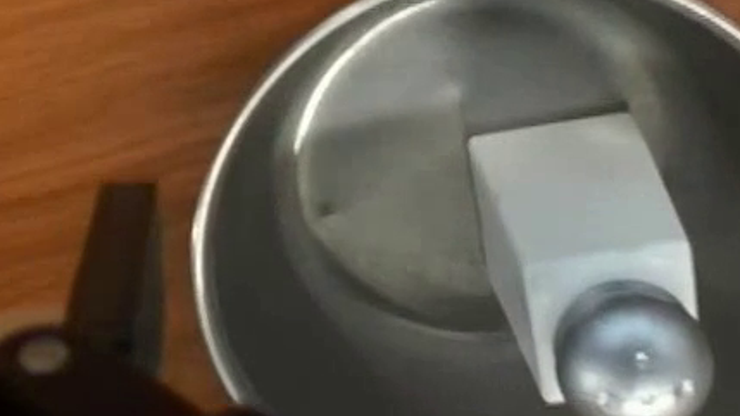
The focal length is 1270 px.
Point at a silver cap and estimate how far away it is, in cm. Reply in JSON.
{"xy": [632, 339], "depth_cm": 21.3}
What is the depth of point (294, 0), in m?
0.267
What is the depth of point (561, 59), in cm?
26.6
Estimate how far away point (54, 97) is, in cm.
27.7
